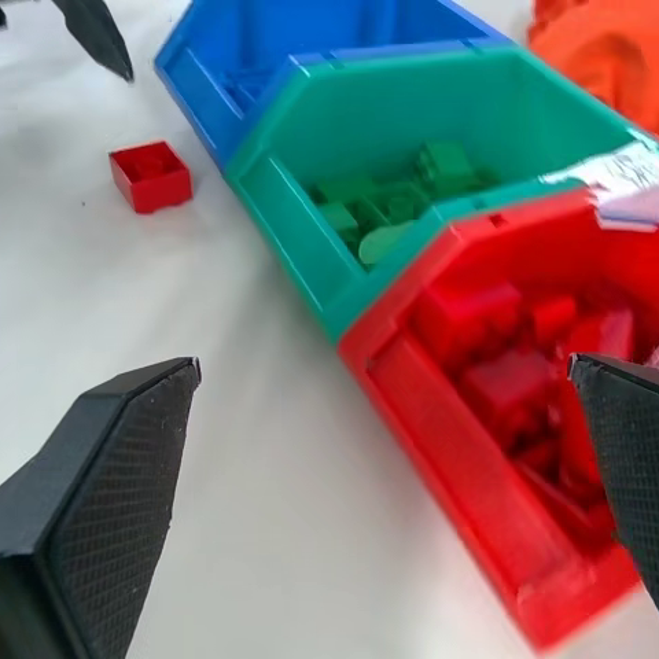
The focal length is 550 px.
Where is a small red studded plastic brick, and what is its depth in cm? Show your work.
Position in the image: (151, 177)
Edges: (144, 146), (159, 208)
Span in the image = √((159 − 144)² + (208 − 146)²) = 64 px
Physical span ≈ 3.5 cm
Depth = focal length × physical span ÷ span in the image = 550 × 3.5 ÷ 64 = 30.1 cm
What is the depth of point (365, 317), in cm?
20.7
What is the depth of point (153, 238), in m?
0.295
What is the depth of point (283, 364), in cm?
24.7
